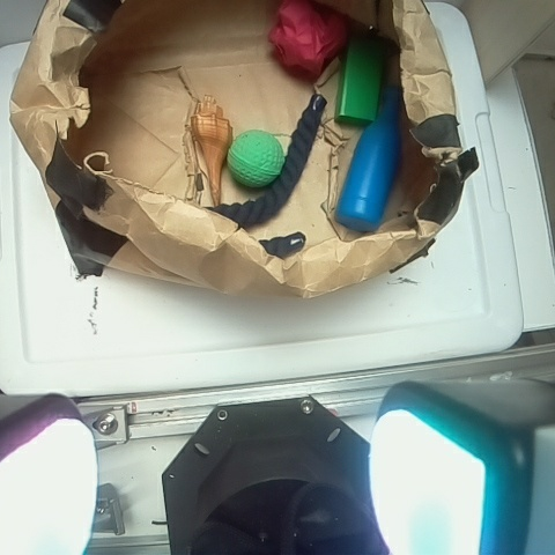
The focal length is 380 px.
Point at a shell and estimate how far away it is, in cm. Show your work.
Location: (207, 135)
Endpoints: (199, 153), (230, 143)
Size in pixels = √((230 − 199)² + (153 − 143)²) = 33 px
Real size ≈ 2.4 cm
Depth = focal length × real size ÷ size in pixels = 380 × 2.4 ÷ 33 = 27.6 cm
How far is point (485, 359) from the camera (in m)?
0.282
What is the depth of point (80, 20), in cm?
20.6
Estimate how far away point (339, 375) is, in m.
0.282
